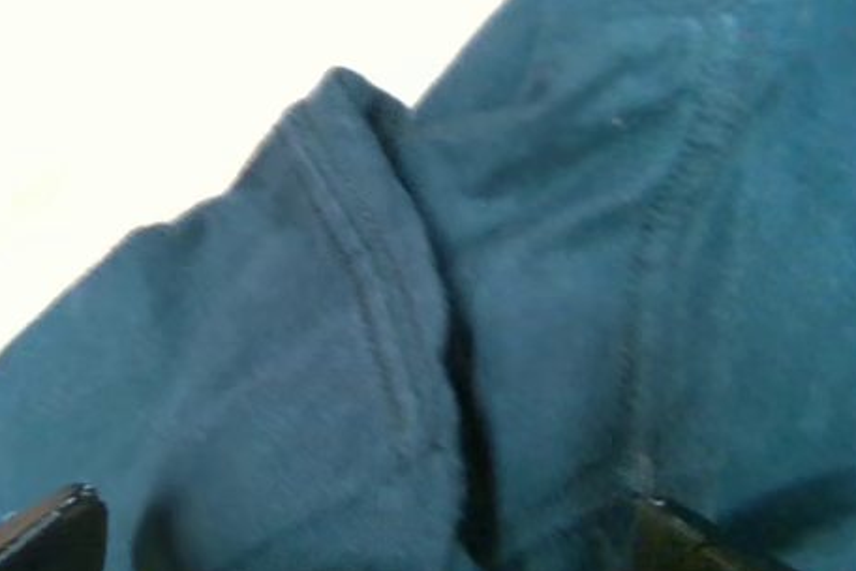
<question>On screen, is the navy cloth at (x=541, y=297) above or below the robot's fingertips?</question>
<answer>above</answer>
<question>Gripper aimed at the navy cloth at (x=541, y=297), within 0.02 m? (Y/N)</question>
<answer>N</answer>
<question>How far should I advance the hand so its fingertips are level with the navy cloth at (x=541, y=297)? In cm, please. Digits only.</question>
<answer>5.5</answer>
